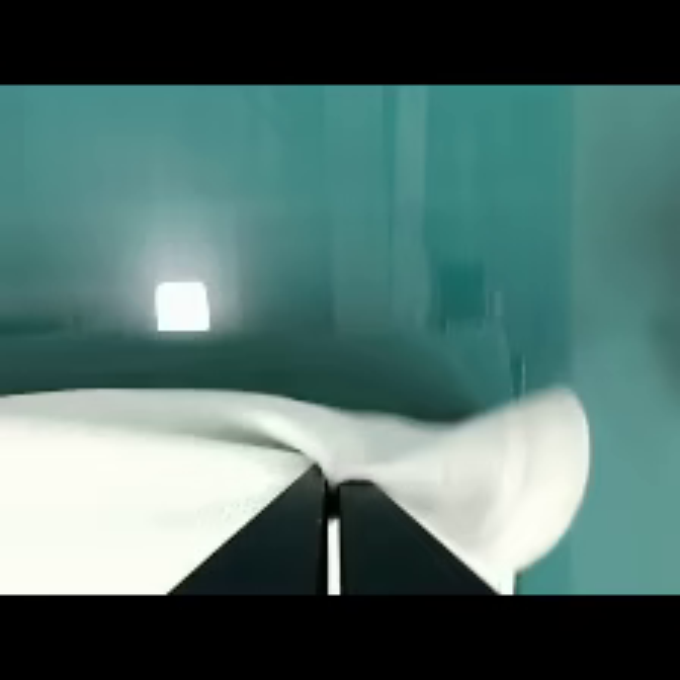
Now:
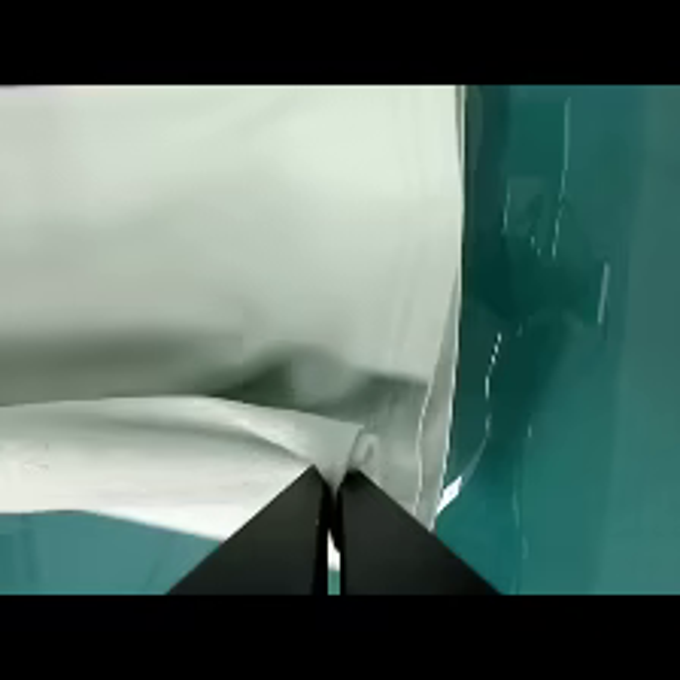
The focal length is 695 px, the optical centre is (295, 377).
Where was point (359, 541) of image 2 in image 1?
on the gripper
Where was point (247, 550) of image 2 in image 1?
on the gripper
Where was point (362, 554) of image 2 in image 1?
on the gripper
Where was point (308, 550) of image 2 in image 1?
on the gripper
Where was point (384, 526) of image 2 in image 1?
on the gripper
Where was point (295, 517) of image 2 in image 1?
on the gripper
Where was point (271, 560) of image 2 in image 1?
on the gripper
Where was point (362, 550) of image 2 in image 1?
on the gripper
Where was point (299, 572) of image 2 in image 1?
on the gripper
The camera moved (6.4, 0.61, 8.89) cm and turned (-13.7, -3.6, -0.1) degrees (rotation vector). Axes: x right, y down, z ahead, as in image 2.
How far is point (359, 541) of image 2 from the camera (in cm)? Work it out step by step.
In image 1: it moves with the camera, so can't triangulate
Depth ≈ 12.3 cm
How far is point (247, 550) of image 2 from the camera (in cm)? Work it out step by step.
In image 1: it moves with the camera, so can't triangulate
Depth ≈ 11.7 cm
